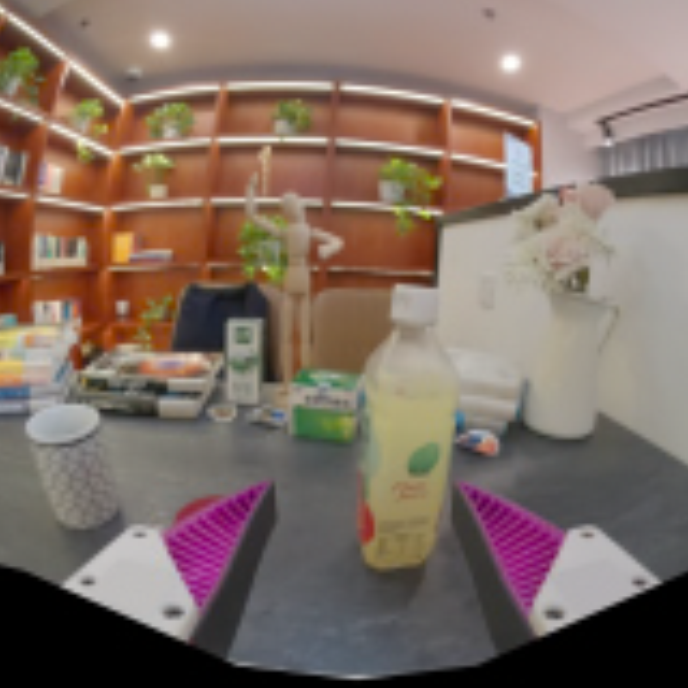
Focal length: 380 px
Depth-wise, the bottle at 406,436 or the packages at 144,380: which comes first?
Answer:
bottle
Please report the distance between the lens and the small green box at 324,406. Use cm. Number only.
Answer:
48.7
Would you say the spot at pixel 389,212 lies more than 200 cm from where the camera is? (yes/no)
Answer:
Yes.
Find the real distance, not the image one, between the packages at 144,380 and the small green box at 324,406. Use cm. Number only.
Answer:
29.7
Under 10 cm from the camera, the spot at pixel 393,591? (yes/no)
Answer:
No.
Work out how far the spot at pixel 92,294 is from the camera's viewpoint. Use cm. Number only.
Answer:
225.8
